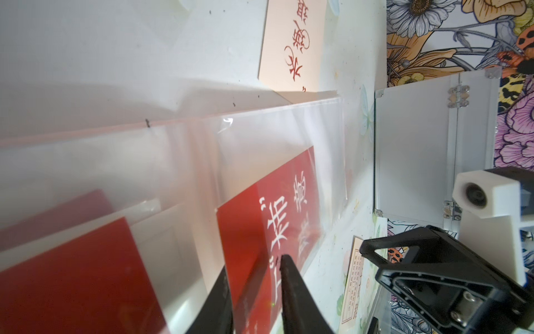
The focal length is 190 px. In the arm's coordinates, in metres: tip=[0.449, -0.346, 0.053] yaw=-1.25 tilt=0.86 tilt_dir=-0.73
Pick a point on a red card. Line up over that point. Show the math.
Red card: at (269, 225)
Where the gripper would land: (255, 263)
Gap right in the picture ≈ 0.019 m
Gap up in the picture ≈ 0.012 m
Picture right, in the arm's axes = (cos(yaw), sin(yaw)) = (cos(-1.25), sin(-1.25)) = (0.315, -0.949)
Picture up, in the arm's axes = (-sin(yaw), cos(yaw)) = (0.949, 0.315)
Move = gap right · picture right + gap up · picture up = 0.019 · (0.315, -0.949) + 0.012 · (0.949, 0.315) = (0.017, -0.014) m
Goal = tip + move = (0.449, -0.346) + (0.017, -0.014) = (0.466, -0.360) m
Length of the move = √(0.017² + (-0.014)²) = 0.022 m
Lined up before moving (within 0.02 m)? 0.022 ≥ 0.02, so no
